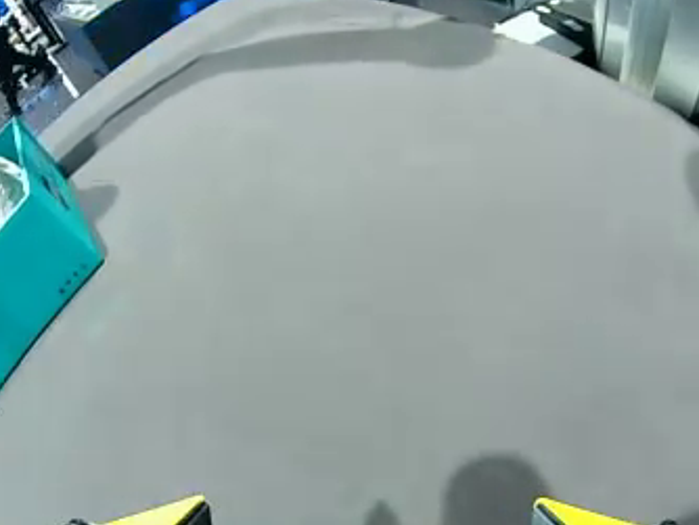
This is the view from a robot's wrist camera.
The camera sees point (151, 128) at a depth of 24.6 inches.
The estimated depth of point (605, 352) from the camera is 11.4 inches.
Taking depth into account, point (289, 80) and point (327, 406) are 18.2 inches apart.
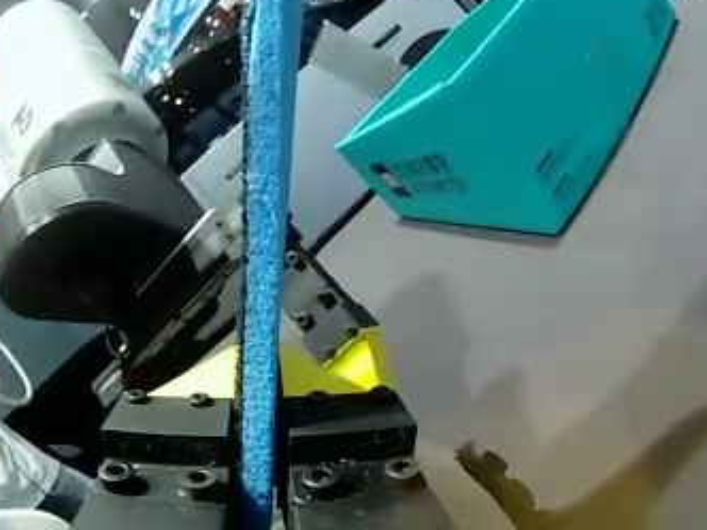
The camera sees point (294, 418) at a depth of 3.3 inches.
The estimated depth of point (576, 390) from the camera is 8.0 inches.
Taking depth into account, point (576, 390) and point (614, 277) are 2.9 inches apart.
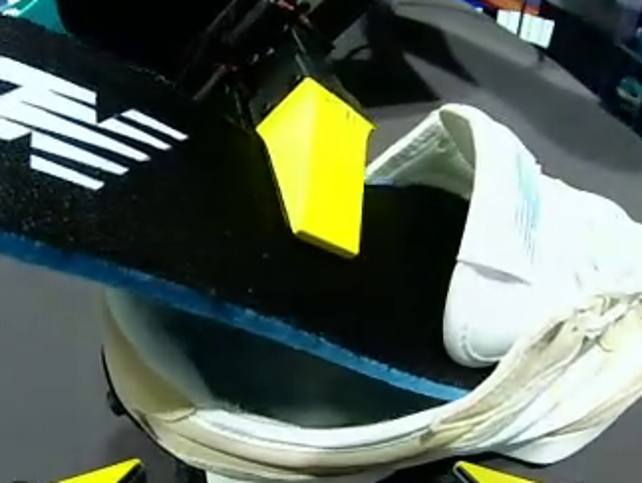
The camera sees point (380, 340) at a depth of 3.5 inches.
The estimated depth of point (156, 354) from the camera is 4.0 inches.
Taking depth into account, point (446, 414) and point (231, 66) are 5.3 inches apart.
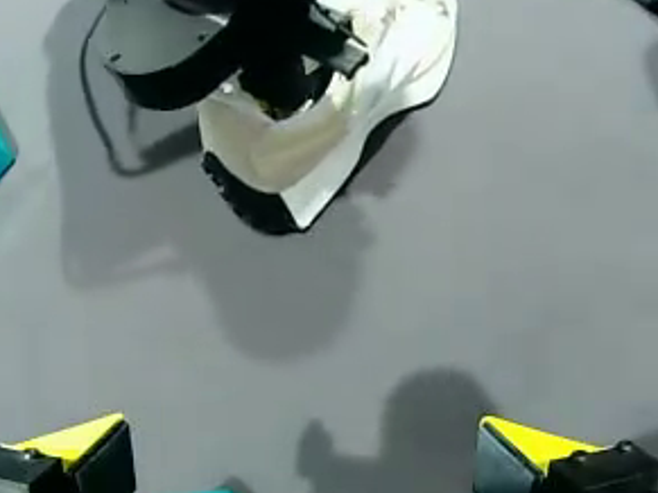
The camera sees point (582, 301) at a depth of 11.8 inches.
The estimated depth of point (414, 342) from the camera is 12.1 inches.
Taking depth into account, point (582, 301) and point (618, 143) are 5.8 inches apart.
